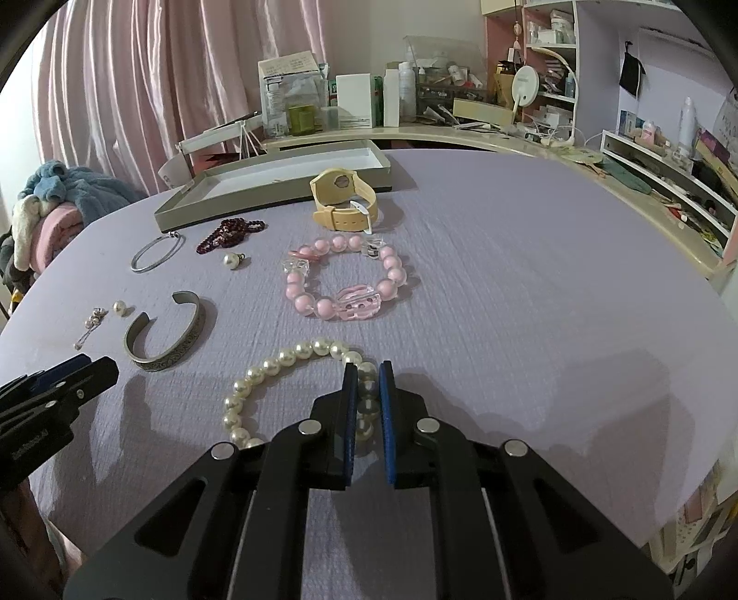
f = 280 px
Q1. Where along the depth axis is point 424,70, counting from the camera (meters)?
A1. 0.782m.

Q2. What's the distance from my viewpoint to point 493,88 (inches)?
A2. 33.3in.

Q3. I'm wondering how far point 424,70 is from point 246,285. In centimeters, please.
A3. 106.6cm.

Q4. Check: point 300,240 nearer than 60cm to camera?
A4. Yes.

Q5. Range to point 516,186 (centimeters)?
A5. 31.7cm.

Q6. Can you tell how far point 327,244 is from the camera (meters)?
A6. 0.205m.

